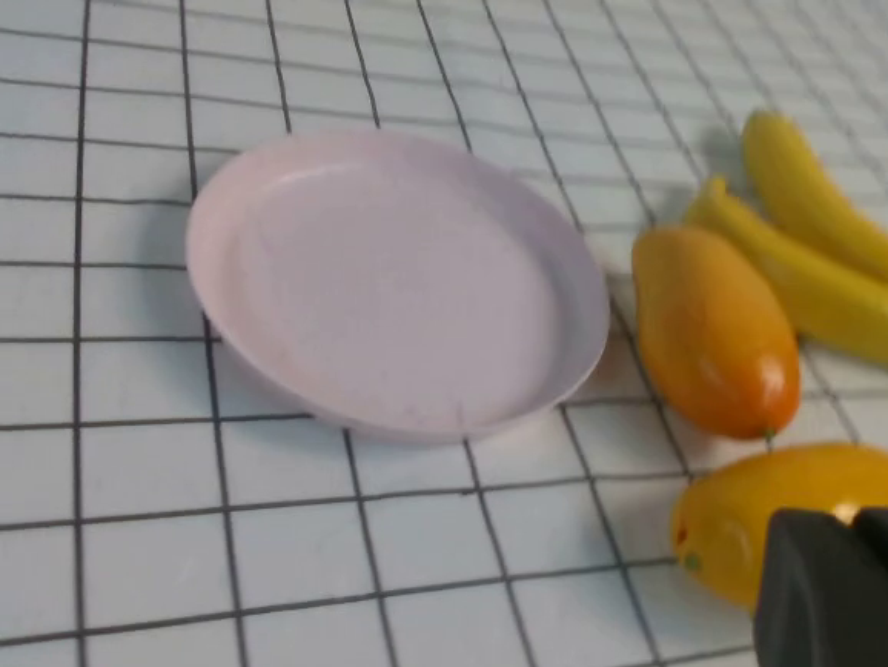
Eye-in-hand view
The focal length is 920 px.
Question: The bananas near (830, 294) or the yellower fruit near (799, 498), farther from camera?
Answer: the bananas

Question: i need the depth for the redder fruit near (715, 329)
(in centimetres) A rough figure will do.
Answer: 36 cm

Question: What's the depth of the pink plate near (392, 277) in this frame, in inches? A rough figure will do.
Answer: 16 in

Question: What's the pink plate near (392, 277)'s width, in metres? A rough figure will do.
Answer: 0.18 m

